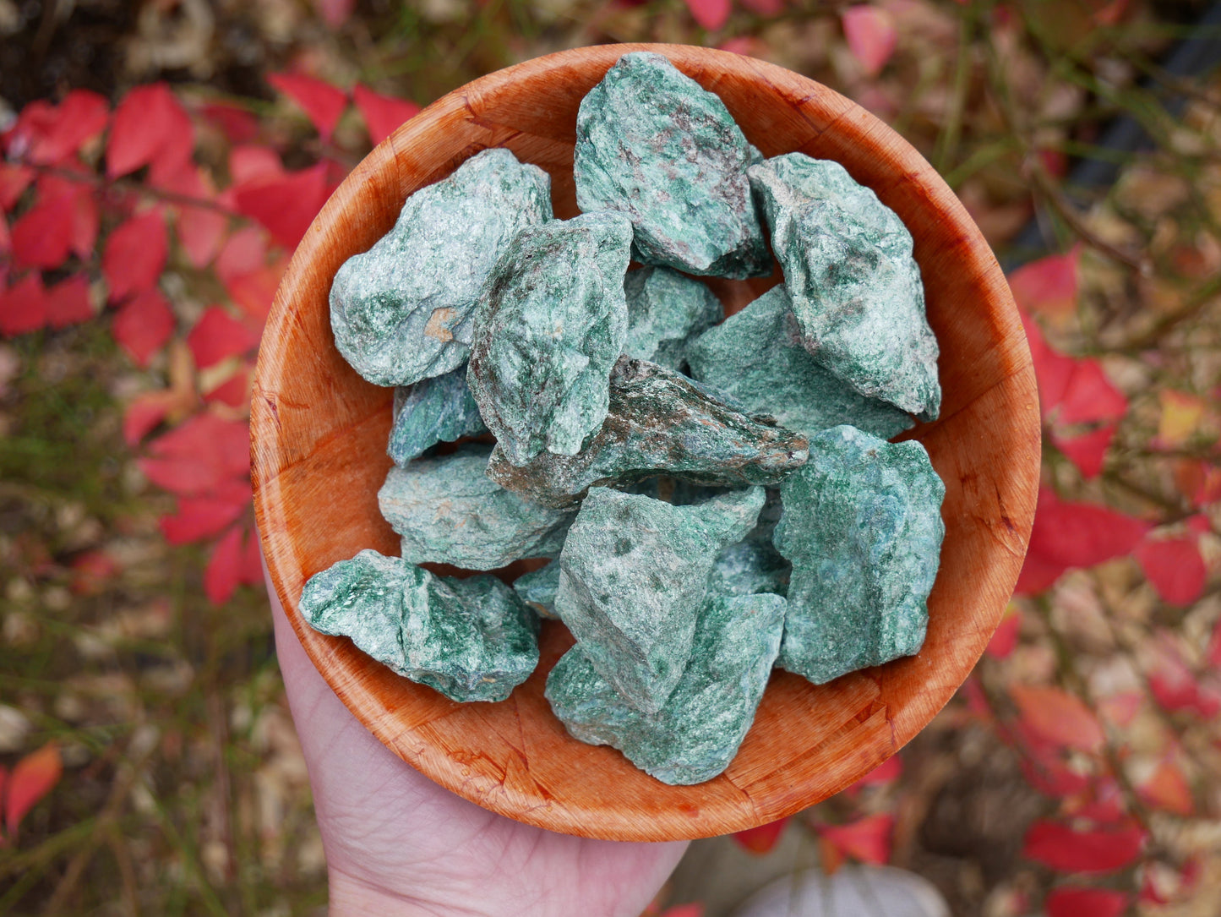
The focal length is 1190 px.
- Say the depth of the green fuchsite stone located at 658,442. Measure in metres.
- about 0.237 m
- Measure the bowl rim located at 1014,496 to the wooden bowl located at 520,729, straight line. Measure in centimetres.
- about 11.2 cm
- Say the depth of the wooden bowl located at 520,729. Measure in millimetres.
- about 251 mm
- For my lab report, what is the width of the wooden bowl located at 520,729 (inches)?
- about 6.3 in
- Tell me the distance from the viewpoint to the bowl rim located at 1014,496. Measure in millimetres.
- about 237 mm
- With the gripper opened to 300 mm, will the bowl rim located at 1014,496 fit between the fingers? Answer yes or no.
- yes
